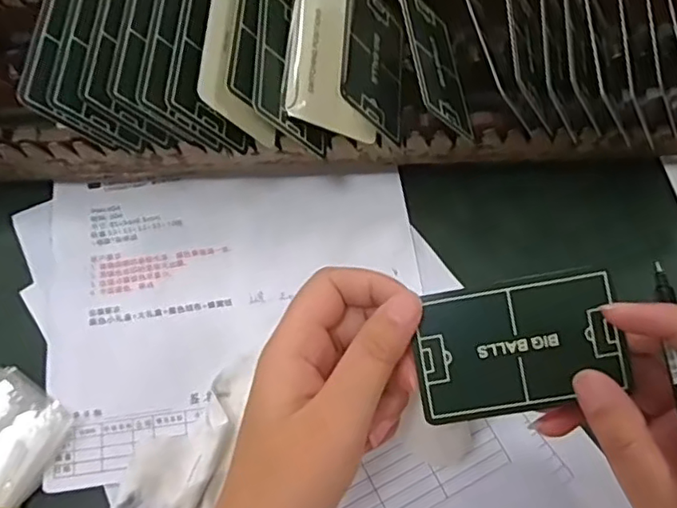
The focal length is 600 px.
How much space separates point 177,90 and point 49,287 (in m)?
0.14

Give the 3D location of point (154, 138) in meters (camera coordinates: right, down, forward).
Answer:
(-0.097, -0.061, 0.329)

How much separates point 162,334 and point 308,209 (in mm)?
113

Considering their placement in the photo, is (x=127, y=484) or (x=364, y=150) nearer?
(x=127, y=484)

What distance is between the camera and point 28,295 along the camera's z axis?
35.2cm

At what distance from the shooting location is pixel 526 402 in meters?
0.24

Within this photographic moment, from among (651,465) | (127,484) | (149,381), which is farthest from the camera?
(149,381)

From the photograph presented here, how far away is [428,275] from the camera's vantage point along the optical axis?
1.140 ft

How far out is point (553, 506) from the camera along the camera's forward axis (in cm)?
29.5

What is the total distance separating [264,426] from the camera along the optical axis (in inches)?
8.91

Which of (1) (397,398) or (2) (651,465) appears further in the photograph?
(1) (397,398)

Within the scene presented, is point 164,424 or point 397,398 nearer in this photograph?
point 397,398

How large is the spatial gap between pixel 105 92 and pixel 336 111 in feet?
0.37

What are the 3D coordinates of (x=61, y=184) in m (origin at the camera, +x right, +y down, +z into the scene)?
(-0.169, -0.041, 0.379)

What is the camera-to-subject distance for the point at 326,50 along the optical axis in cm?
33.0

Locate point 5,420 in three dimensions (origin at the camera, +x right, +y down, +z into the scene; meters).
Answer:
(-0.171, 0.087, 0.312)

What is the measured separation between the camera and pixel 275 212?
36.8 cm

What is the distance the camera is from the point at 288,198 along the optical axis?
371 mm

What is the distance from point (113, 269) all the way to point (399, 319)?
0.648 ft

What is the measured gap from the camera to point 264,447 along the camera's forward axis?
22.3 cm

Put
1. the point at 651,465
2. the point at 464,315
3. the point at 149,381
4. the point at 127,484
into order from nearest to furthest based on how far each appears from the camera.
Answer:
the point at 651,465, the point at 464,315, the point at 127,484, the point at 149,381

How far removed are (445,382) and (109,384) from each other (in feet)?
0.63
